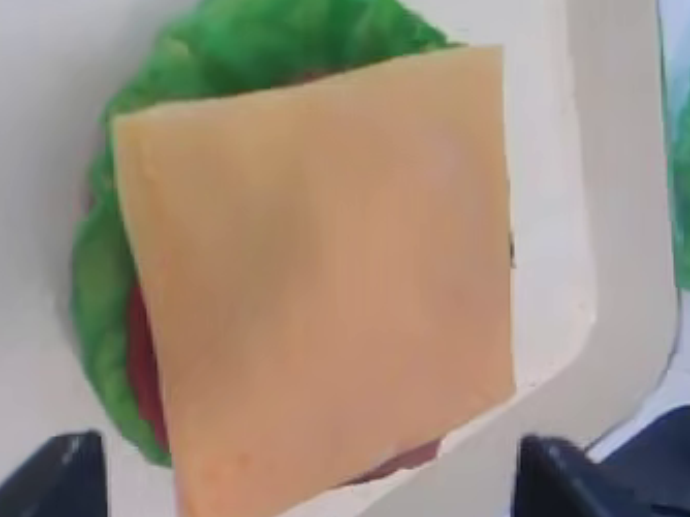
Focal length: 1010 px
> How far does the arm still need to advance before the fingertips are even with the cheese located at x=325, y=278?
About 8.2 centimetres.
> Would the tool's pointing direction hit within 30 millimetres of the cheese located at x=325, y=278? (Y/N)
Y.
